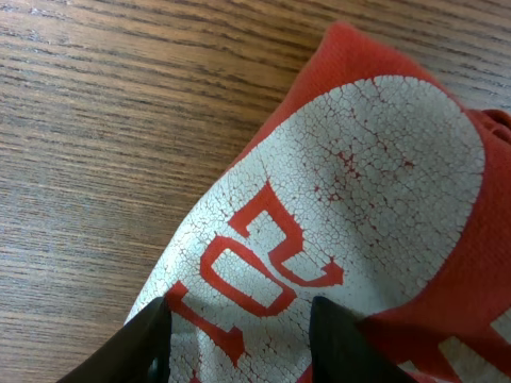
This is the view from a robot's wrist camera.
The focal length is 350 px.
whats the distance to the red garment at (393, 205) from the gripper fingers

My estimate: 5.0 cm.

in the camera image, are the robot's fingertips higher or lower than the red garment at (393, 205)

The robot's fingertips are lower in the camera image.

